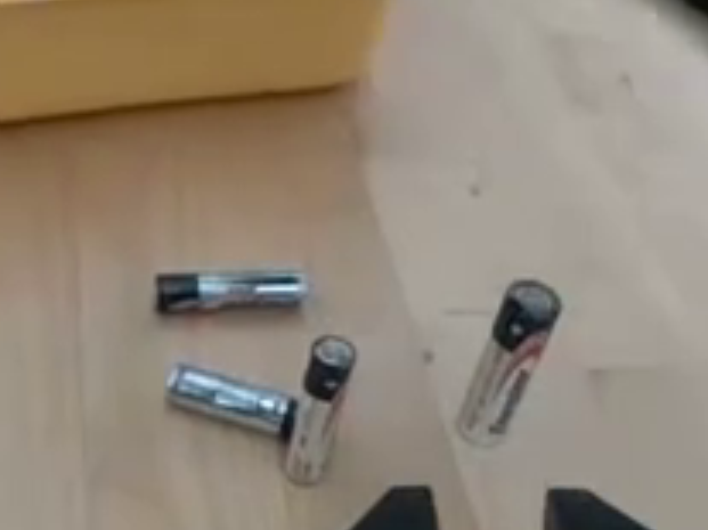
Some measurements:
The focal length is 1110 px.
Point 206,514 has a depth from the camera of 25cm.
The distance from the camera to point 56,319 is 29cm.
Point 507,213 sits 37cm from the camera.
The camera depth at point 285,459 is 27cm.
Point 247,470 has a depth from the camera of 27cm.
The range from the camera to point 49,39 is 33cm.
The photo places point 124,46 at a depth of 34cm.
